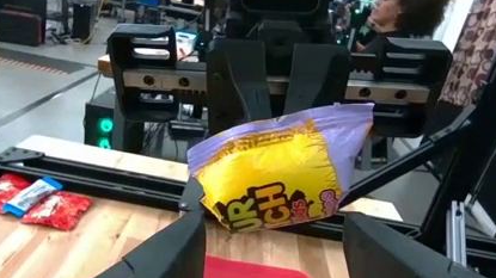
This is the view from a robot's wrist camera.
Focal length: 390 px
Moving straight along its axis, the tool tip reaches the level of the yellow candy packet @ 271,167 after 2.6 cm.
